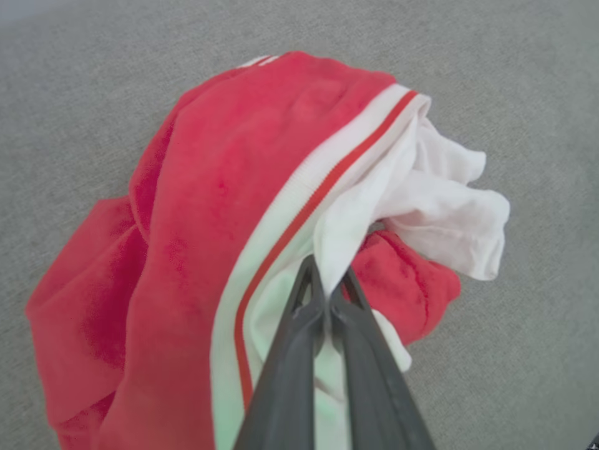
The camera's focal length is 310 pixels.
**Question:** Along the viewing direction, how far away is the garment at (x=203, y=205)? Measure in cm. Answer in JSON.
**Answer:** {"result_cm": 11.7}

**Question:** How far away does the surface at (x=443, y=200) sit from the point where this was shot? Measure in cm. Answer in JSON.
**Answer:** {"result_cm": 11.4}

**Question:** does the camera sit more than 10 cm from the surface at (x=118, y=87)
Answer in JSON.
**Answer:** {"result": true}

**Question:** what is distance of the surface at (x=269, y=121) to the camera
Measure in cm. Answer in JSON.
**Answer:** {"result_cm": 12.5}

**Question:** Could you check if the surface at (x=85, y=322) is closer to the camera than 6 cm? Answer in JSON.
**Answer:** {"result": false}

